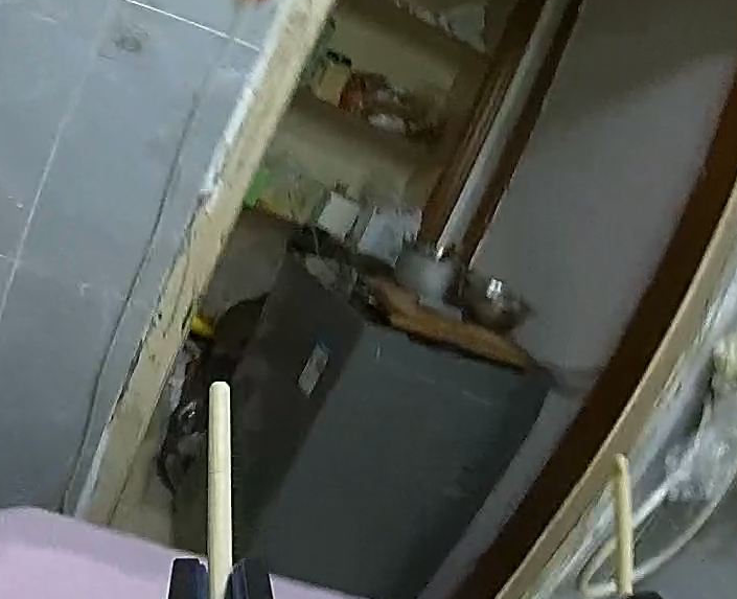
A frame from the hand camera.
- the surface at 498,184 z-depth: 1.9m
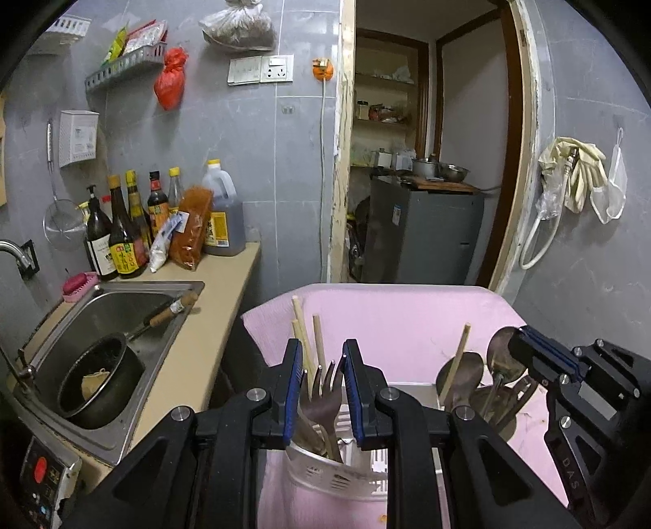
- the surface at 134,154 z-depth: 0.5m
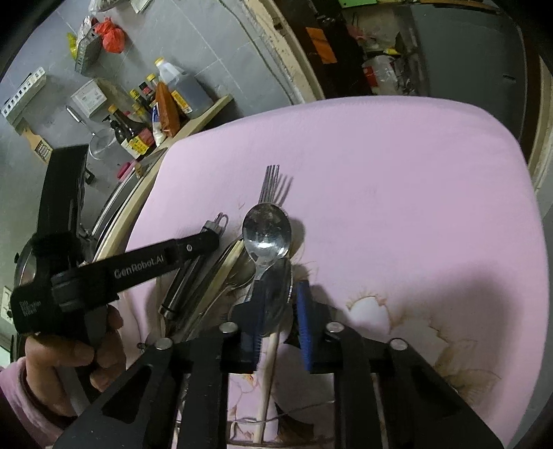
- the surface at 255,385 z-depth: 0.1m
